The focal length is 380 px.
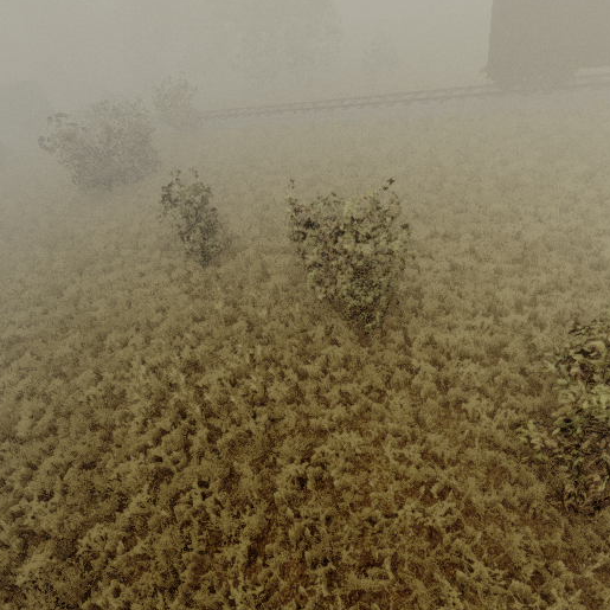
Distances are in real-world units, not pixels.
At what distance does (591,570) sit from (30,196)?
31.8m

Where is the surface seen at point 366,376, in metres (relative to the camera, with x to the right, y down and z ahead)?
(1.50, 1.72, 9.37)

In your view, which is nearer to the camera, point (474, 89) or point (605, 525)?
point (605, 525)

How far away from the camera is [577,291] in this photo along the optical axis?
32.2 feet

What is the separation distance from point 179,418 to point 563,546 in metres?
7.86

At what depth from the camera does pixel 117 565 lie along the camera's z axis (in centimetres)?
724

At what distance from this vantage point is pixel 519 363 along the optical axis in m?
8.34

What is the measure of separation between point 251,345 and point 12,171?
33601 mm

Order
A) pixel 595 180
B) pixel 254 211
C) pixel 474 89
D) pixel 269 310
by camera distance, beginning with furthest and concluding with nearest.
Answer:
pixel 474 89, pixel 254 211, pixel 595 180, pixel 269 310

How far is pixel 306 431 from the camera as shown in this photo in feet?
28.4

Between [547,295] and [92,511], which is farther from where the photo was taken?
[547,295]

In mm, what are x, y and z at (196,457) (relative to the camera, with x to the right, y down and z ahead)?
(-2345, 3265, 8280)

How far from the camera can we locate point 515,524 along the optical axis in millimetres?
6577

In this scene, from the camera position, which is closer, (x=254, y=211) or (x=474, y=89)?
(x=254, y=211)

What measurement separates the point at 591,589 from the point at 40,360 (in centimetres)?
1463

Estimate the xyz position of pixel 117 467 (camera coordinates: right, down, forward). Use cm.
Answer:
(-431, 372, 888)

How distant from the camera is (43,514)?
8165mm

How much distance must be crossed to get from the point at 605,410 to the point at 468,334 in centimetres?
373

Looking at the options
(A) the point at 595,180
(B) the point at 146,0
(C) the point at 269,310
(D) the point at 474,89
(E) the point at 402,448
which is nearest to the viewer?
(E) the point at 402,448

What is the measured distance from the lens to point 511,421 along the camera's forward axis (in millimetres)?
7688

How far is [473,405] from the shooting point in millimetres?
7810

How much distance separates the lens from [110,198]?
2174cm
